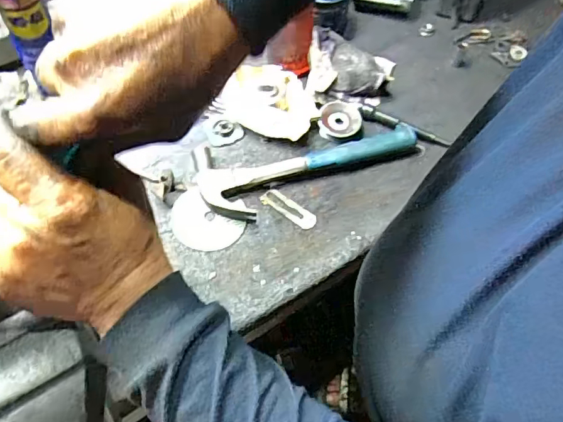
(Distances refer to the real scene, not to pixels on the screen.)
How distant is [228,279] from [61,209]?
38.2 centimetres

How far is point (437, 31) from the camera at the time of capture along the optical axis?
2.793ft

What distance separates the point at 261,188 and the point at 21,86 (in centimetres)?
41.2

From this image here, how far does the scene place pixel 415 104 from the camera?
30.24 inches

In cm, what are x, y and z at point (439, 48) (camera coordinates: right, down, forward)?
(28.2, -29.1, 82.5)

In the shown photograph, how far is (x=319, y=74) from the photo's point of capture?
740 millimetres

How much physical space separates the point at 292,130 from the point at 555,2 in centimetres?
62.4

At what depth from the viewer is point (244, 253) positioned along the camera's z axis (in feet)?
2.082

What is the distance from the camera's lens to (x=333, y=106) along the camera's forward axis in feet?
2.404

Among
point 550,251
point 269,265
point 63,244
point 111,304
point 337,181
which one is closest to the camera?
point 550,251

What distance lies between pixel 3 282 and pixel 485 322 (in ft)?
0.867

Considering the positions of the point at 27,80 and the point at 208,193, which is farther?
the point at 27,80

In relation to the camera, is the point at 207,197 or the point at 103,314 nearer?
the point at 103,314

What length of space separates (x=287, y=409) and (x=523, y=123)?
0.717 feet

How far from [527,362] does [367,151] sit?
1.668ft

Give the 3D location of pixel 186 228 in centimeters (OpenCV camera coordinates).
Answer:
(-12.9, 2.4, 64.1)

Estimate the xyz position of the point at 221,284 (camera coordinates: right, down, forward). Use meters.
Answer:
(-0.078, 0.095, 0.609)

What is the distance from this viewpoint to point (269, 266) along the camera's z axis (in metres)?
0.623

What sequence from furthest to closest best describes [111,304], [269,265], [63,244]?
1. [269,265]
2. [111,304]
3. [63,244]

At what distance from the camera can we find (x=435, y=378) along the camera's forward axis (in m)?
0.306

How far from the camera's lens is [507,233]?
10.14 inches

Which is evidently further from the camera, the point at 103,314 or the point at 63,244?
the point at 103,314

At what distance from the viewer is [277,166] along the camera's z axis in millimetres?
679
